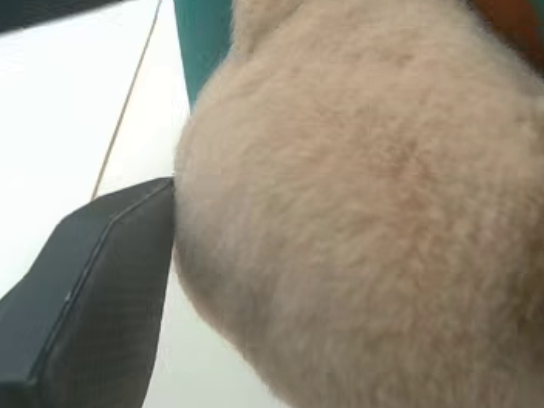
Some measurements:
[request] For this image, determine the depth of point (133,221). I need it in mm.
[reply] 85 mm
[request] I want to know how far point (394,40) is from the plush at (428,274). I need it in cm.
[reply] 3.3 cm
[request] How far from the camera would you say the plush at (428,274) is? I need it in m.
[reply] 0.065 m
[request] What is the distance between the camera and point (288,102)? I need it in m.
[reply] 0.082 m
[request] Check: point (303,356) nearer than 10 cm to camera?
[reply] Yes
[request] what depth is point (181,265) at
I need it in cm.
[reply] 9.9 cm
